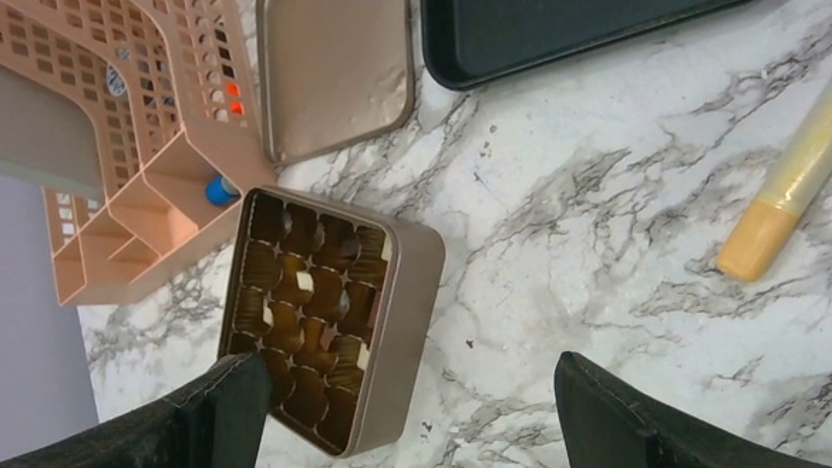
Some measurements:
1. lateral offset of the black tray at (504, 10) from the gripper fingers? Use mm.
About 59 mm right, I think.
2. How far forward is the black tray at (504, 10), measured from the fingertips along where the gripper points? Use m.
0.326 m or so.
